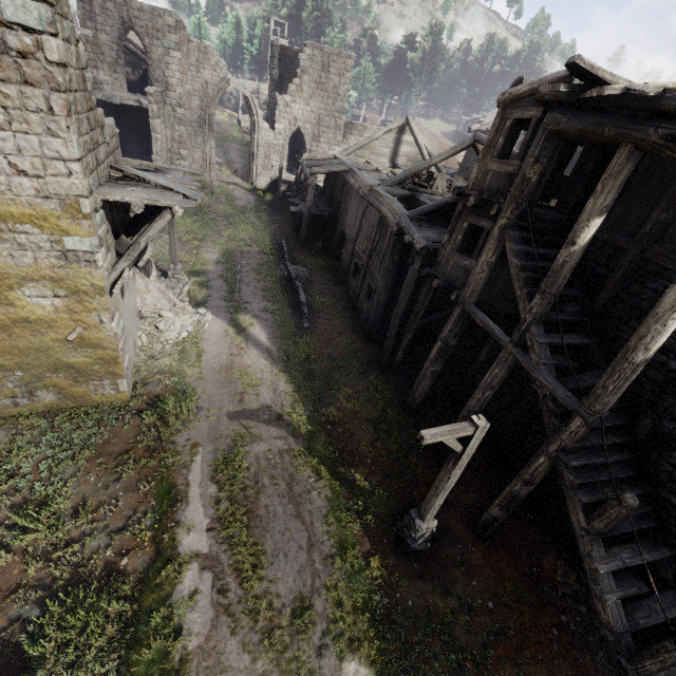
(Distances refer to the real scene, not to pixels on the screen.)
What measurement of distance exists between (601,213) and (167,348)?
14.3 meters

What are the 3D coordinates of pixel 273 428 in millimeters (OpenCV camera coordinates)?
(-2188, 3041, 11383)

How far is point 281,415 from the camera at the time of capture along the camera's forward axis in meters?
11.9

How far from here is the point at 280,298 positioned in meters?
17.9

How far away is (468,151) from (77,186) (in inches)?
1253

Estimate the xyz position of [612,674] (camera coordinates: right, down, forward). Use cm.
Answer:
(615, 755, 759)

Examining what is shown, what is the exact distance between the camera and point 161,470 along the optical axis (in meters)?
9.64

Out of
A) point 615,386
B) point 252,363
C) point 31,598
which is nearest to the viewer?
point 615,386

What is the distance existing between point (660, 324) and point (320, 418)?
949cm

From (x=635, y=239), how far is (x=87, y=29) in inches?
1306

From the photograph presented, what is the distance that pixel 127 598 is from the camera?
7.48m

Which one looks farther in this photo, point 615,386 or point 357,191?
point 357,191

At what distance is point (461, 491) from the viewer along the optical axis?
10.9 meters

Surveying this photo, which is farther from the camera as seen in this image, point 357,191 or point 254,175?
point 254,175

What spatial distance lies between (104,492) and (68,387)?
3.51 m

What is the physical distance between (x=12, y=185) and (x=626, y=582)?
50.4 feet

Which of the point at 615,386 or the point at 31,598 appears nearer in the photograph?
the point at 615,386

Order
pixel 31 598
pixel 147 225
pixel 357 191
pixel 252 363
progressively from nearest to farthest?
1. pixel 31 598
2. pixel 147 225
3. pixel 252 363
4. pixel 357 191

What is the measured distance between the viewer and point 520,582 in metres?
8.74

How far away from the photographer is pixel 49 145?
278 inches

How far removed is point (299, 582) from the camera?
8.00 m

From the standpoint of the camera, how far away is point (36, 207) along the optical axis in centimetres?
756

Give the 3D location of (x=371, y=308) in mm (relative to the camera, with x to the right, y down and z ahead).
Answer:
(1632, -1425, 16578)
